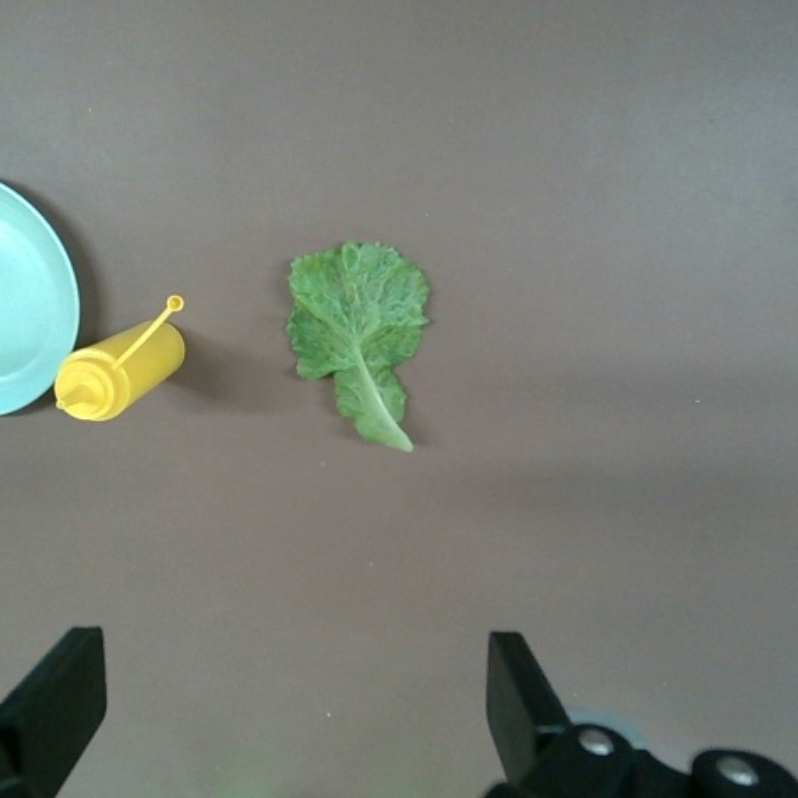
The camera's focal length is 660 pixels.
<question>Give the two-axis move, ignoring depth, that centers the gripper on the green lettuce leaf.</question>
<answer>25 millimeters right, 88 millimeters up</answer>
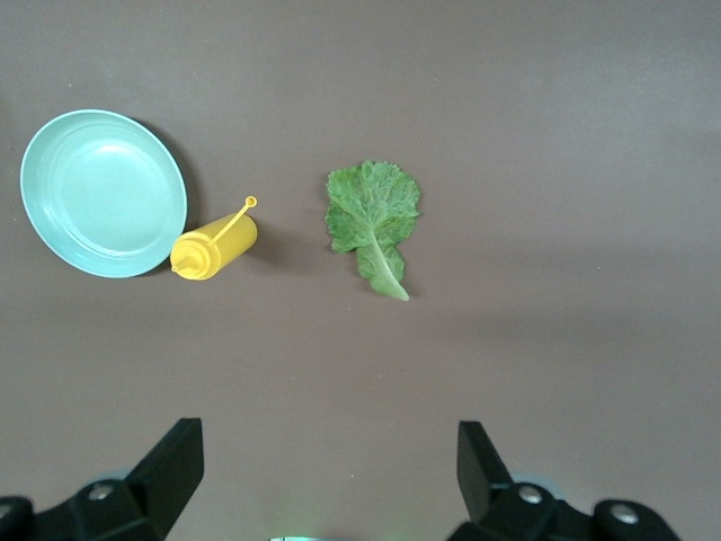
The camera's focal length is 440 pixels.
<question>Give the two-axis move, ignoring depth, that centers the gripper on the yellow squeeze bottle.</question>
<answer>132 millimeters left, 52 millimeters up</answer>
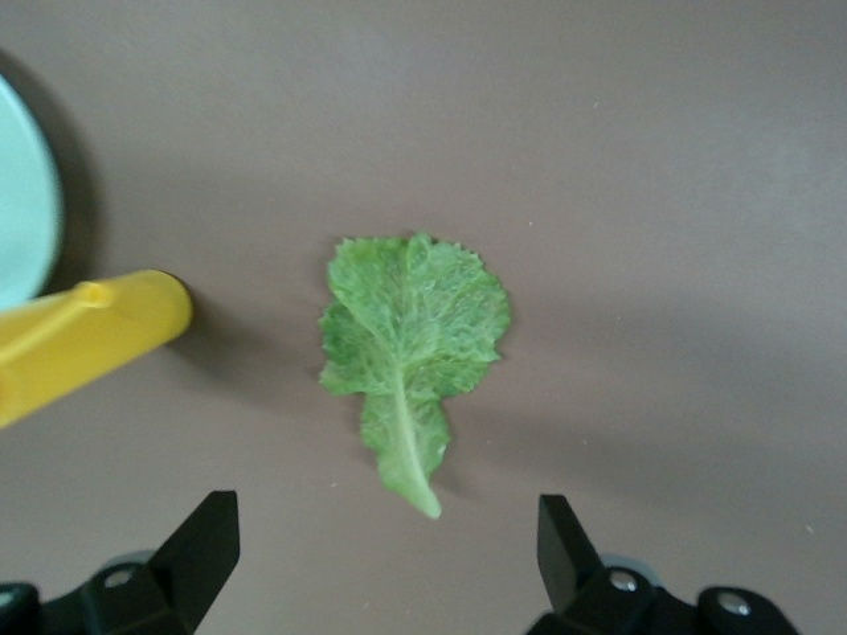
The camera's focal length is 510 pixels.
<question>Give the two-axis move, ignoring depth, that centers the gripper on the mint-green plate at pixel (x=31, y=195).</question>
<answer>233 millimeters left, 119 millimeters up</answer>
